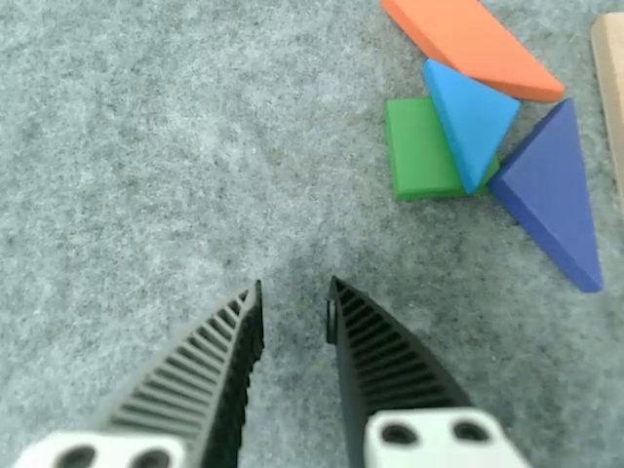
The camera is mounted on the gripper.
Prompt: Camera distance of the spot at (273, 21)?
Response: 169 millimeters

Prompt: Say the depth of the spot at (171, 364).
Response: 97 millimeters

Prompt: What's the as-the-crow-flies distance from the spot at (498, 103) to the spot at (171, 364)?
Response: 120 millimeters

